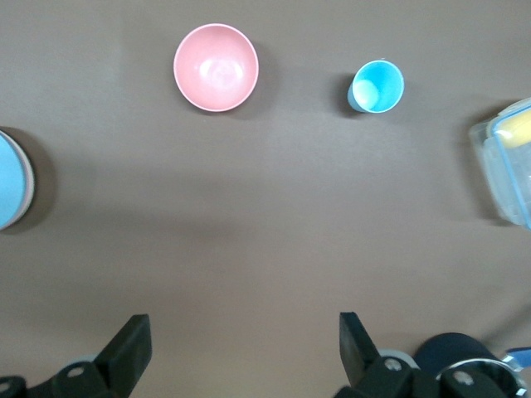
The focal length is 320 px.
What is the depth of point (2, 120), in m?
0.580
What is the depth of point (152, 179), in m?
0.593
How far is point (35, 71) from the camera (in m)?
0.566
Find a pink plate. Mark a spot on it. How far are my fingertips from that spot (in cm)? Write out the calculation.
Where the fingertips would meet: pixel (246, 317), depth: about 16.4 cm
Pink plate: pixel (216, 60), depth: about 54.6 cm
Forward = object depth - fingertip depth = 54.6 - 16.4 = 38.2 cm
Right of the fingertips: about -7.5 cm
Down from the fingertips: about -29.9 cm
Straight-line distance = sqrt(forward^2 + right^2 + down^2) = sqrt(38.2^2 + (-7.5)^2 + (-29.9)^2) = 49.1 cm
